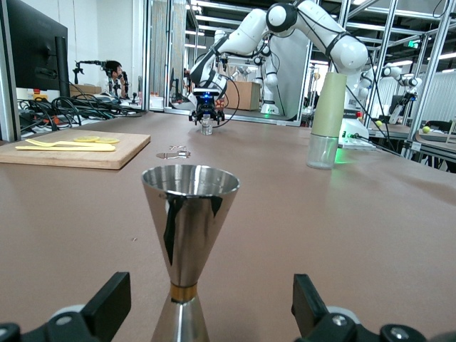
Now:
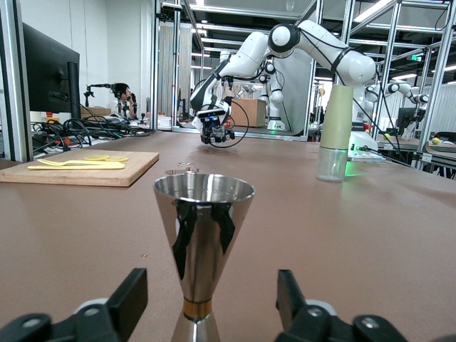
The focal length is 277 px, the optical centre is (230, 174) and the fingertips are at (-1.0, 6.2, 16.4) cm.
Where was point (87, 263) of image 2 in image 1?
[78, 245]
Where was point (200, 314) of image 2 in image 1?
[186, 298]
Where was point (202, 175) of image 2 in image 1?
[190, 166]
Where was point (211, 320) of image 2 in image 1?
[196, 303]
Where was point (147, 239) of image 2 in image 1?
[137, 222]
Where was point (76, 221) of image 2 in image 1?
[66, 203]
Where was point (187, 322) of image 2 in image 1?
[174, 304]
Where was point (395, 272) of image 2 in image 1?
[376, 259]
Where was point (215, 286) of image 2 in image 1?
[201, 272]
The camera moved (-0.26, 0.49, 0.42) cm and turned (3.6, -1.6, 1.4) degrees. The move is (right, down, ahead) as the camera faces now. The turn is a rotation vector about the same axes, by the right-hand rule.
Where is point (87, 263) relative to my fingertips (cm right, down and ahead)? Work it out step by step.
In image 1: (78, 245)
Lens distortion: small
Without the rotation = (78, 245) rotated by (-3.6, 1.6, -1.4) degrees = (87, 266)
Shift in y = 266 - 263 = 3 px, too small to triangulate
Depth by eye ≈ 26.3 cm
Right of the camera ≈ -13.7 cm
Down from the camera ≈ 8.6 cm
Offset = (right, down, depth) - fingertips = (-13.7, 8.6, 26.3) - (-1.0, 6.2, 16.4) = (-12.7, 2.4, 9.9) cm
Between the fingers? no
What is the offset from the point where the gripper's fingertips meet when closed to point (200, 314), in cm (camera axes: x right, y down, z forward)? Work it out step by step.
In image 1: (186, 298)
Lens distortion: small
Without the rotation = (186, 298) rotated by (-3.6, 1.6, -1.4) degrees = (196, 320)
Shift in y = 320 - 314 = 6 px, too small to triangulate
Depth by eye ≈ 14.5 cm
Right of the camera = (x - centre x) * depth / focal length = (200 - 230) * 14.5 / 277 = -1.6 cm
Down from the camera = (y - centre y) * depth / focal length = (314 - 174) * 14.5 / 277 = 7.3 cm
Offset = (right, down, depth) - fingertips = (-1.6, 7.3, 14.5) - (-1.0, 6.2, 16.4) = (-0.6, 1.1, -1.9) cm
Between the fingers? maybe
